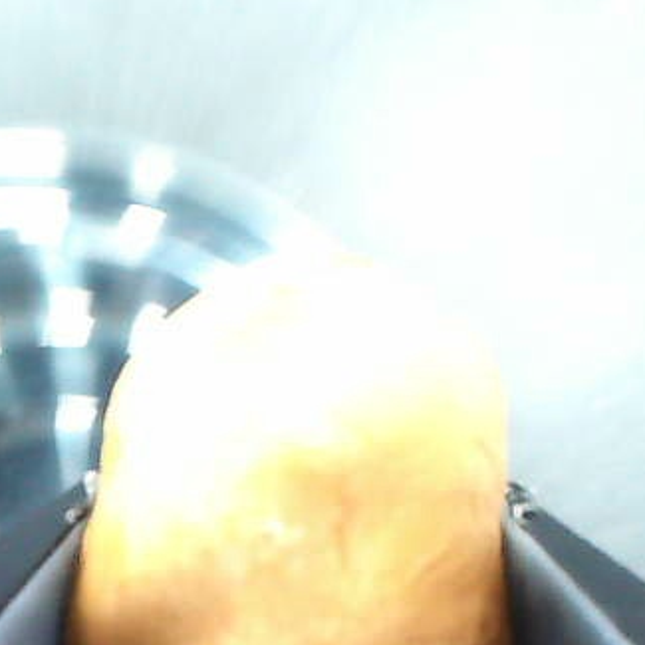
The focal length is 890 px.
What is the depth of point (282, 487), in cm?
9.2
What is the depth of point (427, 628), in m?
0.099
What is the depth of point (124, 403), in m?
0.113
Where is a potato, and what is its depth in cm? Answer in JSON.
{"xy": [288, 532], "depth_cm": 9.2}
